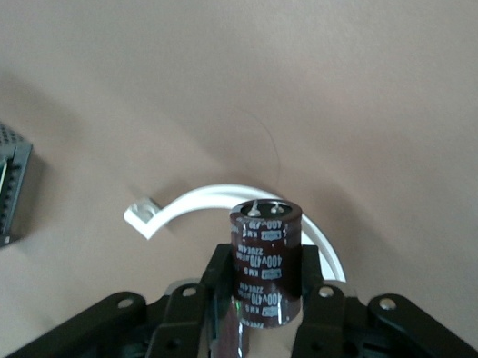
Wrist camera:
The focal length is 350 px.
Could you tell me the width of the dark capacitor? Give it in cm.
roughly 2.9 cm
Please estimate the real-world length of the dark capacitor, taking its longest visible dimension. Give it in cm.
Approximately 5.3 cm.
Give me the depth of the dark capacitor. Give it in cm.
Maybe 14.0 cm.
Please compute the straight-line distance between the white curved clip at (199, 205) and the dark capacitor at (263, 263). Give it in cm.
approx 11.1 cm
